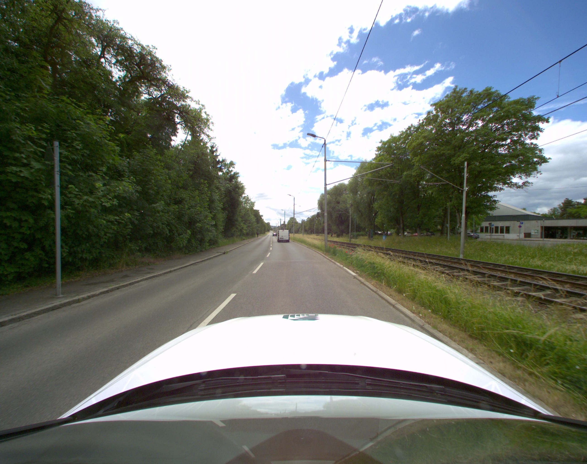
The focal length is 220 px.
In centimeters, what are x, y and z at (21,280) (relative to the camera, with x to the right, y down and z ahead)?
(-746, 132, 593)

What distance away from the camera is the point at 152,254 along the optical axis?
11.4 meters

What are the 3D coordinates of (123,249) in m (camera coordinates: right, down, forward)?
(-7.55, 0.79, 9.55)

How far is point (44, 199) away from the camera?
18.9 ft

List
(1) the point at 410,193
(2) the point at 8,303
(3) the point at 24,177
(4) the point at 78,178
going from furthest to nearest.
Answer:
(1) the point at 410,193 → (4) the point at 78,178 → (3) the point at 24,177 → (2) the point at 8,303

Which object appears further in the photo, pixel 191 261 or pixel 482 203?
pixel 482 203

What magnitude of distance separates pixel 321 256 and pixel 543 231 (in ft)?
213

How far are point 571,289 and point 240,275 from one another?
10.3 meters

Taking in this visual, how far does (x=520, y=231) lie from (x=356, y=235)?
38702mm

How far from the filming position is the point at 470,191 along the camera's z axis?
885 inches

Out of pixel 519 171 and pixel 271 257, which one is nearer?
pixel 271 257

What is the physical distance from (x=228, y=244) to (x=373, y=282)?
2438 cm

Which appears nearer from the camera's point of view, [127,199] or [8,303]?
[8,303]

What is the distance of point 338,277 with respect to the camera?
290 inches

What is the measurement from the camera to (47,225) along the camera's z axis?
5.78 m

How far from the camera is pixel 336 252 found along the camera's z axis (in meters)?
13.6

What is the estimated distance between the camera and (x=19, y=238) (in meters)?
5.36

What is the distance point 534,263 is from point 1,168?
23.1 meters

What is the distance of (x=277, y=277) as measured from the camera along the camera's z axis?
7.52 meters

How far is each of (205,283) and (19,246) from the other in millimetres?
4515

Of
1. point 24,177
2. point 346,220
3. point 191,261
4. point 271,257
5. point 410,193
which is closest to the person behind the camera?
point 24,177

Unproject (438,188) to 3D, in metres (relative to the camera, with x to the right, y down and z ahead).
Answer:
(15.27, -4.48, 23.78)

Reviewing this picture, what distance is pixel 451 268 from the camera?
11.4 metres
